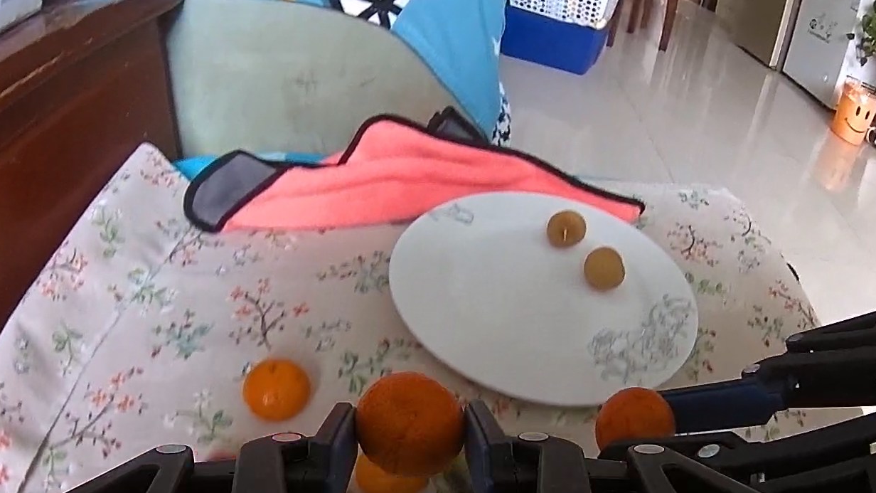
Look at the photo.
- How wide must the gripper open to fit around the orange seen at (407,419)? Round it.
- about 3 cm
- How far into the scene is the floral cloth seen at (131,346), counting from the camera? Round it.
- about 29 cm
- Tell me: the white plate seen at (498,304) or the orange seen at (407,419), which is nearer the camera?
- the orange
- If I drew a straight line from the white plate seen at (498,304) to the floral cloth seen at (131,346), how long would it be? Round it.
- about 23 cm
